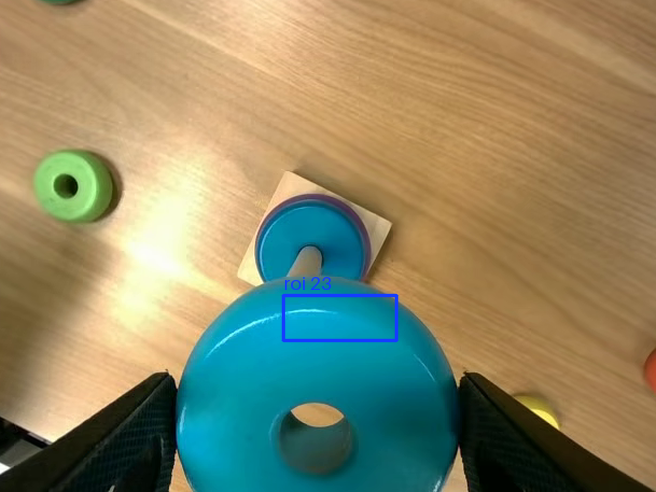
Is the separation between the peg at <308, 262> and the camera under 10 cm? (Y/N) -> N.
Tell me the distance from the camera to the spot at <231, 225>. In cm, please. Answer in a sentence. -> It's 31.2 cm away.
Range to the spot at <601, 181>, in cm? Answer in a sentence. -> I'd say 30.6 cm.
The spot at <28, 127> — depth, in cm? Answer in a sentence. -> The camera is 30.3 cm from the spot at <28, 127>.
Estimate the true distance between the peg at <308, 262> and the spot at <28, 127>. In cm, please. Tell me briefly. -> 25.4 cm or so.
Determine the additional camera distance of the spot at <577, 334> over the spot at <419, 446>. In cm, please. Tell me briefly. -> Roughly 23.6 cm farther from the camera.
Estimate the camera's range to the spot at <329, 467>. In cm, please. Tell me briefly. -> About 8.8 cm from the camera.
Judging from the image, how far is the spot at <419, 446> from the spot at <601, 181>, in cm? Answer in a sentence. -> The distance is about 29.9 cm.
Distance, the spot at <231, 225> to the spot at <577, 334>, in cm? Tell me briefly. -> Around 27.6 cm, point to point.
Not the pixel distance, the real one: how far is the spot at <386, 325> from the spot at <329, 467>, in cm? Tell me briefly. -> 3.3 cm or so.
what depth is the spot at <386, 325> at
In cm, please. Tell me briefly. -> Looks like 8.4 cm.
